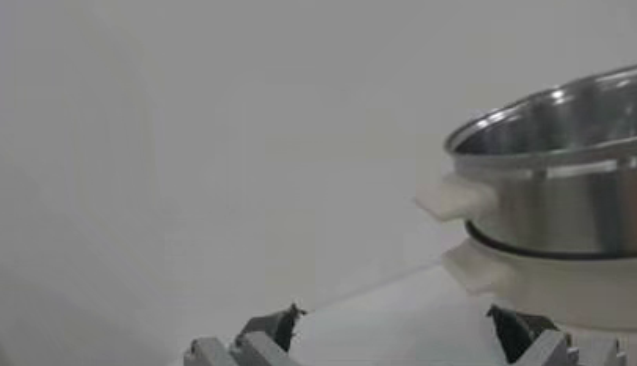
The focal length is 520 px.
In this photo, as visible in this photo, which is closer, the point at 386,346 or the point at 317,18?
the point at 386,346

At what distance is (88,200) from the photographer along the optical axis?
0.70 m

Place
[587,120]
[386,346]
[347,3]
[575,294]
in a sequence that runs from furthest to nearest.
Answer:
1. [347,3]
2. [386,346]
3. [587,120]
4. [575,294]

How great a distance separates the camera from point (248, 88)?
0.68 meters

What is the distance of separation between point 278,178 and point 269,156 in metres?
0.03

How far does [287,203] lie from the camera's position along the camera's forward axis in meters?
0.71

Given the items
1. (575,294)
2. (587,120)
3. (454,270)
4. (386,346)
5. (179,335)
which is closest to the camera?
(575,294)

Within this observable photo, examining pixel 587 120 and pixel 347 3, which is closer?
pixel 587 120

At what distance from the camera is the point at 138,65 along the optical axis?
67.0cm

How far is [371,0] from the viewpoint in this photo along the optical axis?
66.7 centimetres

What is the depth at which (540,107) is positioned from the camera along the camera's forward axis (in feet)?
1.61

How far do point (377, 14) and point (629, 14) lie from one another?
35.4cm

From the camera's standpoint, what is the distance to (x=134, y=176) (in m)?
0.70

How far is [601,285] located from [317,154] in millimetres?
459

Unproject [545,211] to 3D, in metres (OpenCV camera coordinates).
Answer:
(0.136, 0.017, 0.298)

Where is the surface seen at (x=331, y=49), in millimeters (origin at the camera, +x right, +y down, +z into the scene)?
(19, -173, 677)

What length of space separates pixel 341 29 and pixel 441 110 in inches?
6.79

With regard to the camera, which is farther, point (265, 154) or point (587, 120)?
point (265, 154)

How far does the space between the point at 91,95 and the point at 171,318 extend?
0.32 metres

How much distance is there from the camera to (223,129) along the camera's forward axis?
0.69 meters

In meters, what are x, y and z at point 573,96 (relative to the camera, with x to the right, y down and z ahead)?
(0.252, -0.085, 0.488)

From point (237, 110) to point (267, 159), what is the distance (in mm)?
74

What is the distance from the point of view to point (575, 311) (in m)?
0.31
